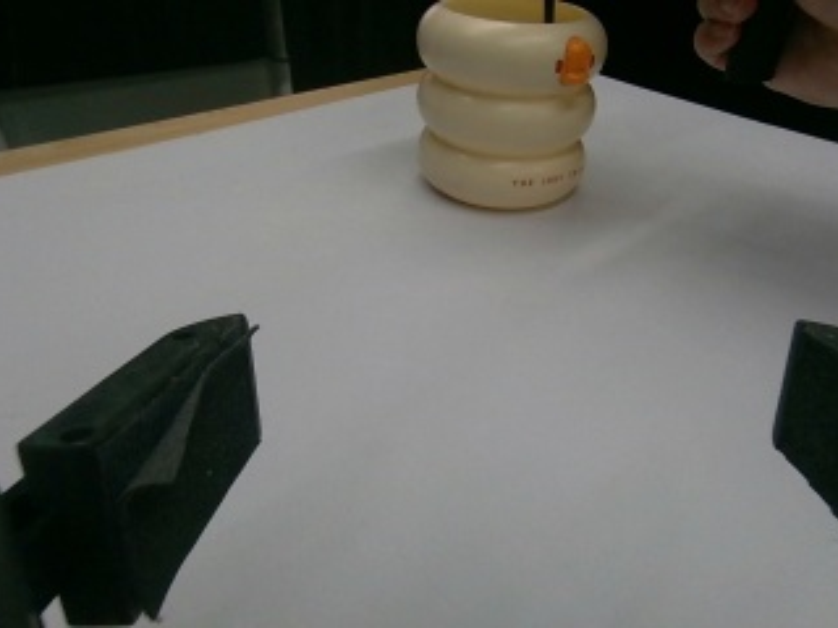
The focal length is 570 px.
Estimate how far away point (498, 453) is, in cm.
19.5
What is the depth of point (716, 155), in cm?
42.2
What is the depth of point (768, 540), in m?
0.174
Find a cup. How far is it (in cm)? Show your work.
Position in the image: (506, 100)
Edges: (420, 104), (593, 104)
Size in the image = 593 - 420 = 173 px
Real size ≈ 9.4 cm
Depth = focal length * real size / size in the image = 570 * 9.4 / 173 = 31.0 cm
